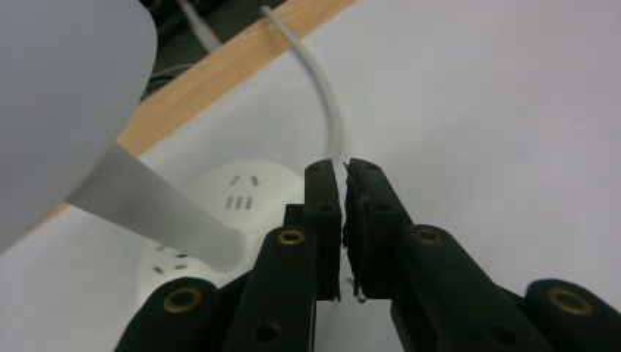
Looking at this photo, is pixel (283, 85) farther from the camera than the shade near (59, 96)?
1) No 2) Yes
2) Yes

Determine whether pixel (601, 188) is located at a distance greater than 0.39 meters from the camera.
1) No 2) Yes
1) No

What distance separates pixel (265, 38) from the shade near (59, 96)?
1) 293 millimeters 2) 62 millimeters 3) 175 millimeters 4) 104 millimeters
1) 293 millimeters

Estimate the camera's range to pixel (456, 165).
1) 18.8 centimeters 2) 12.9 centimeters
1) 18.8 centimeters

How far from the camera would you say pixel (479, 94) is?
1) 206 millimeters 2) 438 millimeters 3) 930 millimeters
1) 206 millimeters

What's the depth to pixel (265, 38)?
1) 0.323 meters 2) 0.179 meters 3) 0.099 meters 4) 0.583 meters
1) 0.323 meters

